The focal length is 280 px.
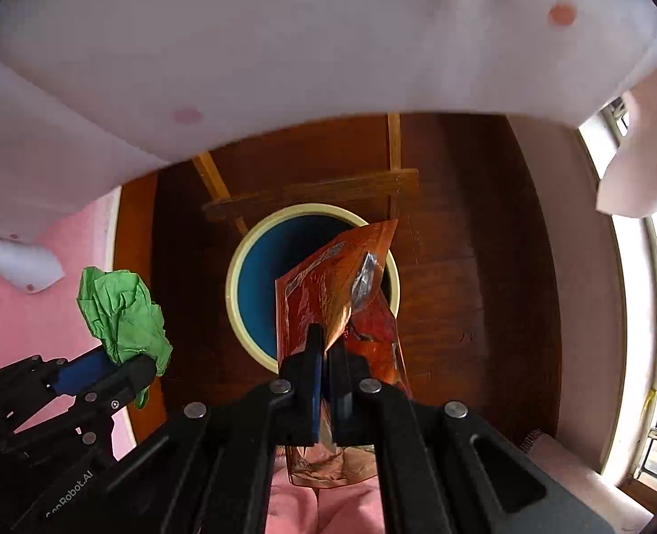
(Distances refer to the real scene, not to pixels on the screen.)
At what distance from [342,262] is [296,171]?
0.621 metres

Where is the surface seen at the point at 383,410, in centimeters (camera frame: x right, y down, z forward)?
(1.5, 3.9, 6.7)

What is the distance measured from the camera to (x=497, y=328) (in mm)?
549

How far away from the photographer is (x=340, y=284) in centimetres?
12.6

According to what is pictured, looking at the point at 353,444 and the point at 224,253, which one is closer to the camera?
the point at 353,444

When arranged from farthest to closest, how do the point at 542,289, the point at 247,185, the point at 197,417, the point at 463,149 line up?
the point at 247,185 → the point at 463,149 → the point at 542,289 → the point at 197,417

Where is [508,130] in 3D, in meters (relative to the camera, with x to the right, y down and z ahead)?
(0.521, -0.387, 0.601)

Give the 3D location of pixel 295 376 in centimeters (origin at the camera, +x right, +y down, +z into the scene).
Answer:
(-1.1, 3.7, 8.8)

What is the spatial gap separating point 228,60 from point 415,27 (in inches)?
2.42

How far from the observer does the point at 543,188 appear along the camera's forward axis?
0.497 m

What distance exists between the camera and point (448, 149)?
2.033 ft

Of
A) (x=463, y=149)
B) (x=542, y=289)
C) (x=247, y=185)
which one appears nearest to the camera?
(x=542, y=289)

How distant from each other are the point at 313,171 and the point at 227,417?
684mm

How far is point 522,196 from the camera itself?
0.577m

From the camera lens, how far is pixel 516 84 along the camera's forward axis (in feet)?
0.251

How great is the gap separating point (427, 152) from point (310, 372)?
677 mm

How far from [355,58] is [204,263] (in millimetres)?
689

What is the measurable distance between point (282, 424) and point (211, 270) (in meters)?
0.666

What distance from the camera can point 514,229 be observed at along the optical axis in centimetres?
57.2

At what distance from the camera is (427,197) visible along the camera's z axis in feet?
2.005

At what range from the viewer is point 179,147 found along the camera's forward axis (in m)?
0.115

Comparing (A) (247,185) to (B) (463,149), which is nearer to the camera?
(B) (463,149)

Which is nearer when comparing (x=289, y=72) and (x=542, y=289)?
(x=289, y=72)
